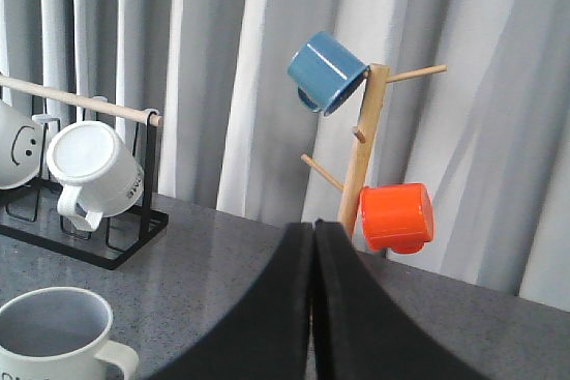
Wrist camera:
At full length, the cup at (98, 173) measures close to 11 cm.
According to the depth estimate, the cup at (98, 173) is 54 cm from the camera.
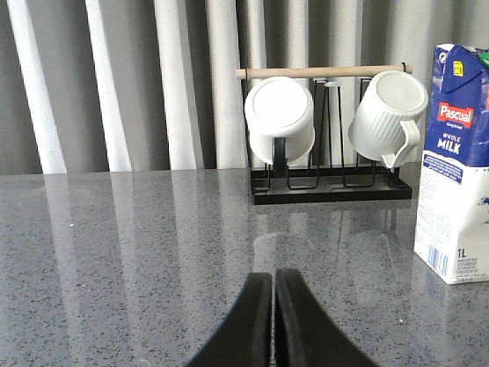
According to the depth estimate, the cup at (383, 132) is 55 cm from the camera.
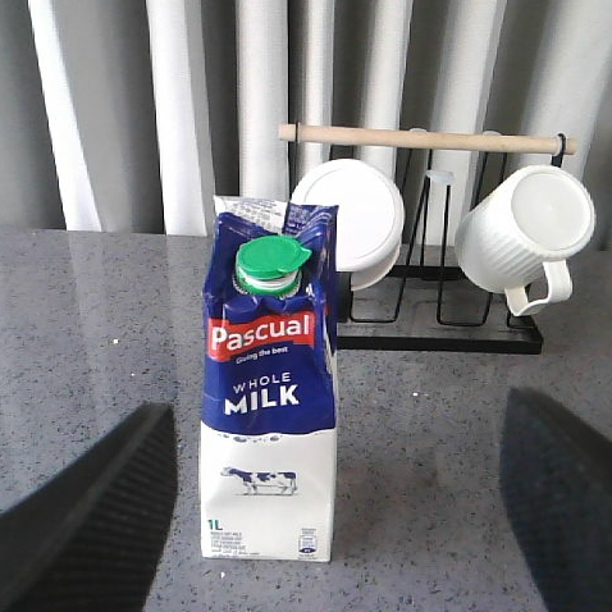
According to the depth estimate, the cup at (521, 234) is 46 cm from the camera.
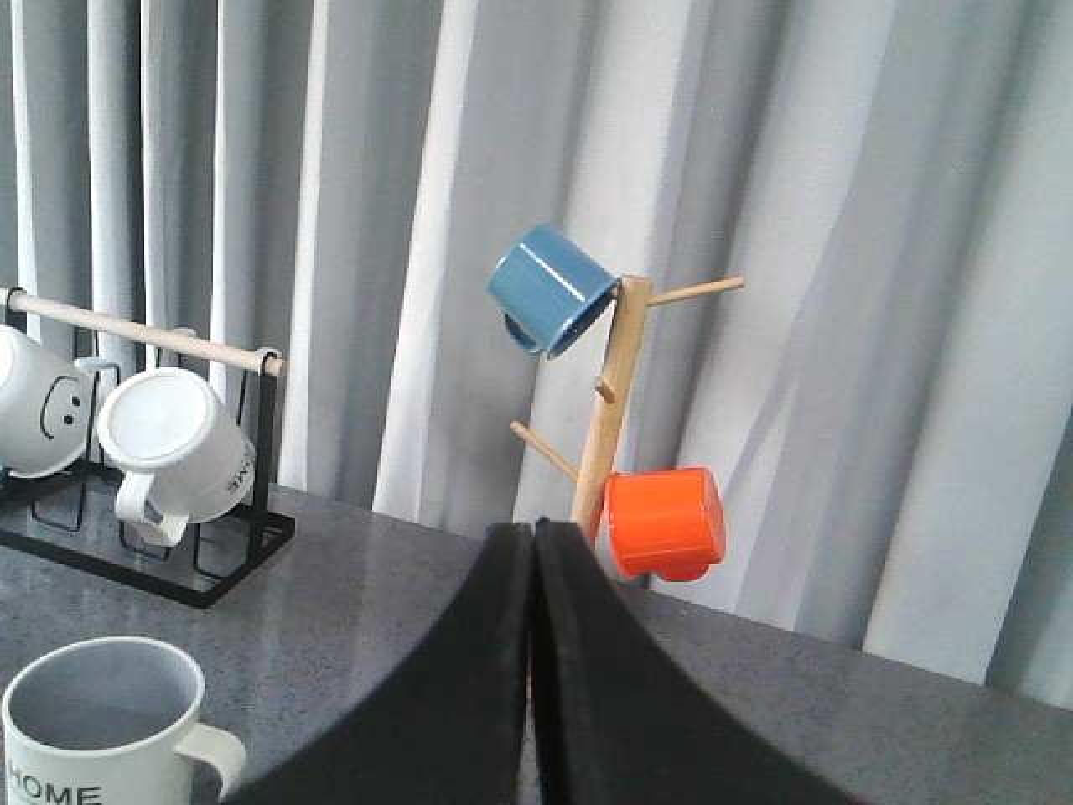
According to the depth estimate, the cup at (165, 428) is 55 cm from the camera.
